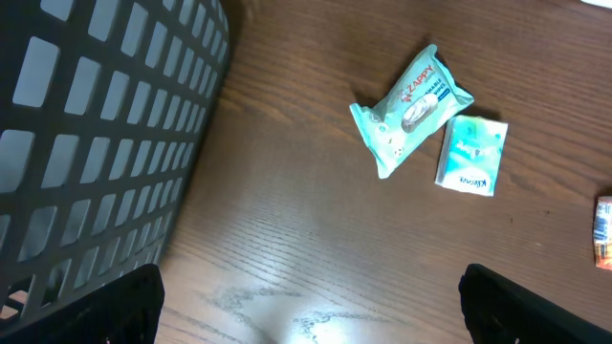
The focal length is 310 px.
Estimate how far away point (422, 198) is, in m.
0.337
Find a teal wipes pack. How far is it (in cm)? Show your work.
Position in the image: (426, 98)
Edge pixels: (365, 144), (453, 77)
Size in the image = √((453 − 365)² + (144 − 77)²) = 111 px
Actual size ≈ 10.4 cm
Distance from the camera = focal length × actual size / size in the image = 310 × 10.4 / 111 = 29.0 cm
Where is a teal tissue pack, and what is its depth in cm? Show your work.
Position in the image: (474, 138)
Edge pixels: (463, 192), (479, 118)
Size in the image = √((479 − 463)² + (192 − 118)²) = 76 px
Actual size ≈ 7.4 cm
Distance from the camera = focal length × actual size / size in the image = 310 × 7.4 / 76 = 30.2 cm
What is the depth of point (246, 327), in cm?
35.7
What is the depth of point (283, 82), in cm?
34.4
